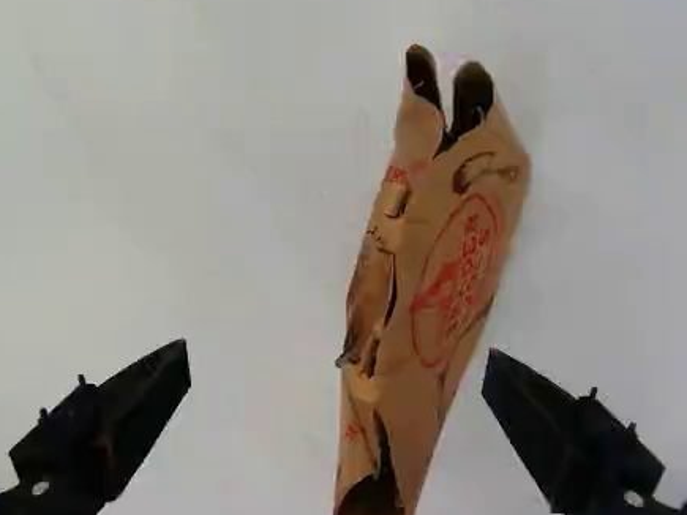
> From the camera, how far is the bag at column 455, row 263 in cm? Roughly is fine. Don't use digits.
Thirty-seven centimetres.
> From the camera, how far is pixel column 201, row 345 in cm? Roughly is fine. Don't use digits.
Seventy-one centimetres.
> From the camera, how far is pixel column 40, row 512 in cm? Roughly is fine. Don't use digits.
Nine centimetres.
> From the camera, how far is pixel column 588, row 73 in cm? Roughly is fine. Don't use digits.
Fifty centimetres.
> From the camera, how far is pixel column 116, row 171 in cm? Roughly is fine. Don't use digits.
Sixty-nine centimetres.
> From the camera, how far is pixel column 401, row 326 in cm? Roughly is fine. Don't use digits.
Twenty-nine centimetres.
> Estimate how far from the lens pixel column 308, row 89 is. [cm] Roughly is fine. Don't use digits.
Fifty-nine centimetres.
